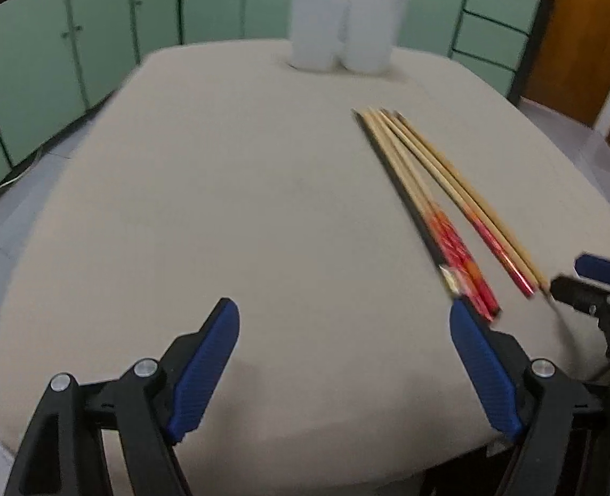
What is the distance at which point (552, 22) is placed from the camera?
1.304 meters

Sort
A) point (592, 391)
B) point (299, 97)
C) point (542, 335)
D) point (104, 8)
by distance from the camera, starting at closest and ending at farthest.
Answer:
point (592, 391), point (542, 335), point (299, 97), point (104, 8)

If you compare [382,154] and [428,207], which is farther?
[382,154]

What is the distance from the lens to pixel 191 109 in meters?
0.312

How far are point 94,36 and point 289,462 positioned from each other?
176.8cm

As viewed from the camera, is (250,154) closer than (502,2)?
Yes

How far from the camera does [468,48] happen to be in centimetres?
131.8

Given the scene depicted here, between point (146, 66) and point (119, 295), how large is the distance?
405 millimetres

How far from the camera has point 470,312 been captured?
0.098 meters

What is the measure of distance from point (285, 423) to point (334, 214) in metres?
0.137

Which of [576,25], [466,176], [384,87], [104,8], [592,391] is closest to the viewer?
[592,391]

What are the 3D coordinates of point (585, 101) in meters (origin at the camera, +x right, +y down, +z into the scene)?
(2.079, -1.063, 1.589)

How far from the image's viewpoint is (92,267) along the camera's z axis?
18.2cm

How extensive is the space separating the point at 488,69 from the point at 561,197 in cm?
158.8

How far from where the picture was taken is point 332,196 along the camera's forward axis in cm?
23.2

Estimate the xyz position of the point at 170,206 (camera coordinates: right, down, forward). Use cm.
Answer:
(-9.6, -2.7, 21.9)

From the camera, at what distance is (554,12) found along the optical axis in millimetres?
1246

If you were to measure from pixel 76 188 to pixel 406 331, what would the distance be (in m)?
0.275

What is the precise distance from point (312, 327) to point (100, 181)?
0.693 feet

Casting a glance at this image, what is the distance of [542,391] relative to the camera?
60 millimetres

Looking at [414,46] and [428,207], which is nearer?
[428,207]

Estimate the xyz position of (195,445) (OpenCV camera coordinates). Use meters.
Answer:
(-0.053, 0.091, 0.126)

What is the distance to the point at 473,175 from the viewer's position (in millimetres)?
261
